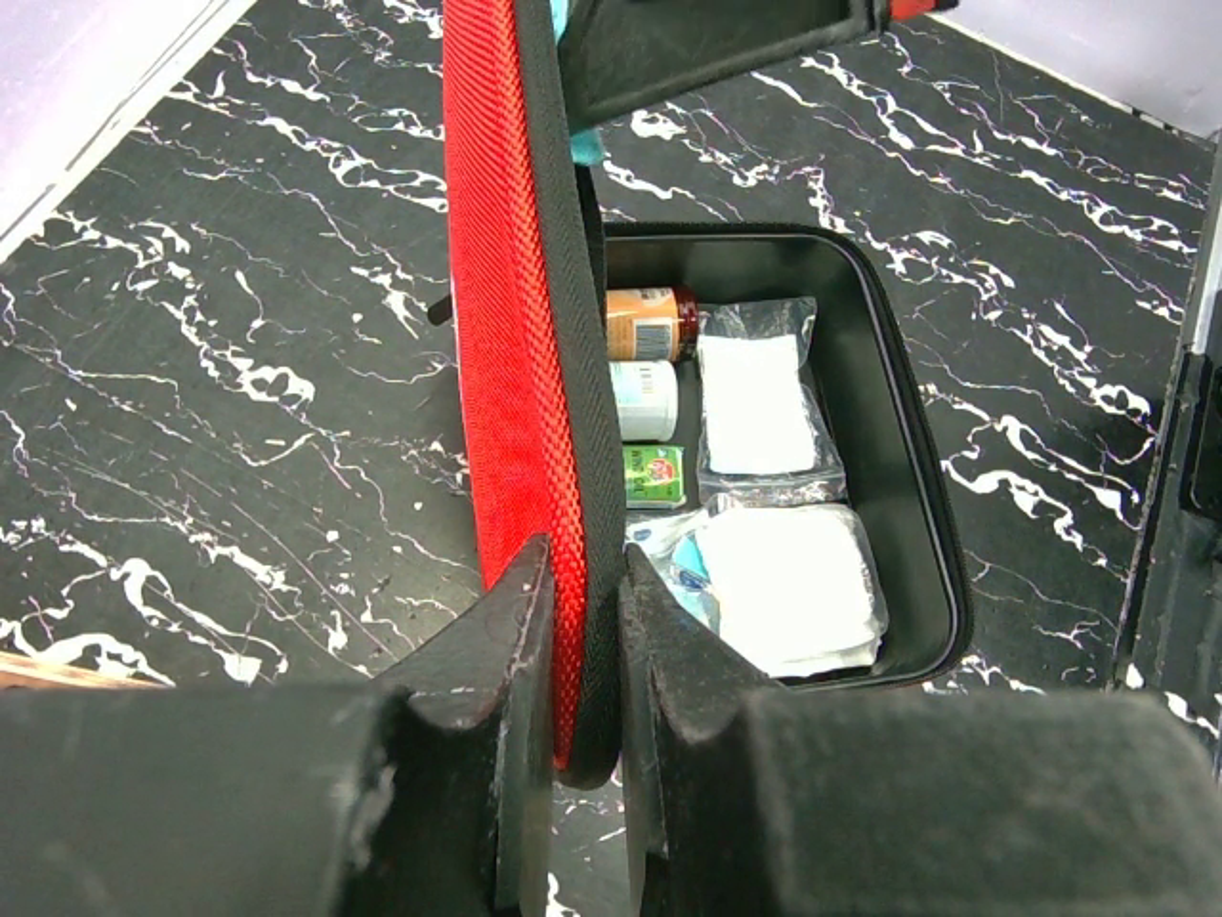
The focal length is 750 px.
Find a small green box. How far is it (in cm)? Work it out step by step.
Location: (652, 467)
Endpoints: (653, 446), (653, 507)
Size in pixels = 507 - 446 = 61 px
Actual size ~ 3.4 cm
Distance from the camera = focal length * actual size / size in pixels = 750 * 3.4 / 61 = 41.8 cm
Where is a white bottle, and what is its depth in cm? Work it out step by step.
Location: (646, 386)
Endpoints: (643, 364), (647, 440)
Size in pixels = sqrt((647 - 643)**2 + (440 - 364)**2) = 76 px
Actual size ~ 4.3 cm
Distance from the camera = focal length * actual size / size in pixels = 750 * 4.3 / 76 = 42.4 cm
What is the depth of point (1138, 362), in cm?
52.8
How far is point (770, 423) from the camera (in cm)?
44.6
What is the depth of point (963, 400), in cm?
49.7
